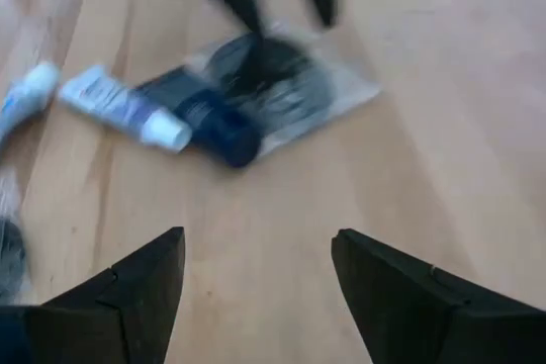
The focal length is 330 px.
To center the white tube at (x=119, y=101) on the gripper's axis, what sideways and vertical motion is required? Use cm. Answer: Move the gripper 7.5 centimetres left and 3.3 centimetres up.
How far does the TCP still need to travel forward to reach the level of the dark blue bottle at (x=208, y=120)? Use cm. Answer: Looks like 8.8 centimetres.
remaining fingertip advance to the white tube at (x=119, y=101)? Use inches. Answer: Around 4.2 inches to go.
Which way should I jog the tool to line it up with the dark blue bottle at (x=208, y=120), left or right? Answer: My answer: left.
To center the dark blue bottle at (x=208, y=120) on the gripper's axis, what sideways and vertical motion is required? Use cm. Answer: You'd move 2.1 centimetres left and 2.4 centimetres up.
